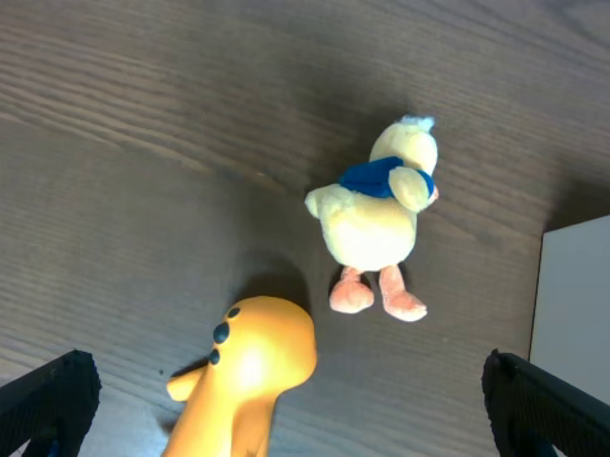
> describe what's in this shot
A pale yellow plush duck and a smooth orange toy with dark spots lie on a dark wooden surface, with a whitish object at the right edge and black gripper tips in the lower corners.
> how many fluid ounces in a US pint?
16 fluid ounces
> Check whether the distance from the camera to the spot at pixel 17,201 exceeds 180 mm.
Yes.
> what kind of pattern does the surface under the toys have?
Streaky wood grain
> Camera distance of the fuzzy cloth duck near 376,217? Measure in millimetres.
Roughly 269 mm.
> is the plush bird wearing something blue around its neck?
Yes, it has a blue cloth around its neck.
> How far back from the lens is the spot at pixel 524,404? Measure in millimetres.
Roughly 83 mm.
